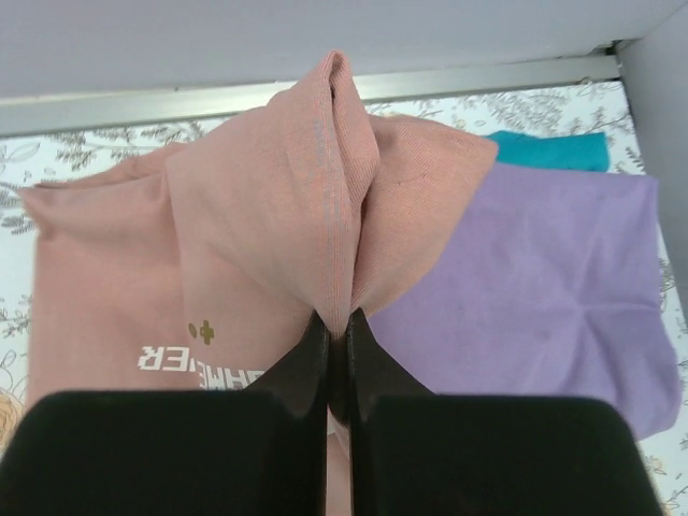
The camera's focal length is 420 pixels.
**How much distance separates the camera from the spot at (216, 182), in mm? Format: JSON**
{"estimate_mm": 149}

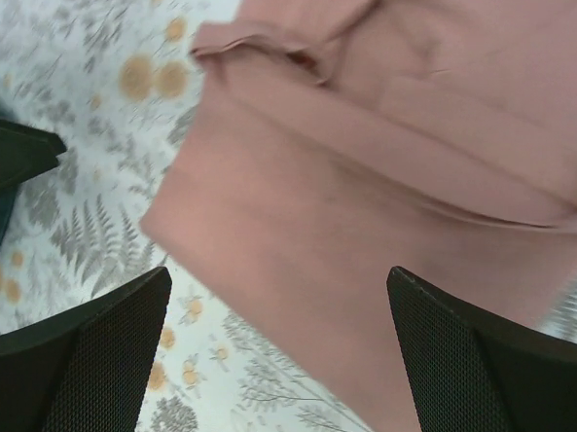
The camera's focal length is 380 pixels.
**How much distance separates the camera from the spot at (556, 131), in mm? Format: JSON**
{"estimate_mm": 198}

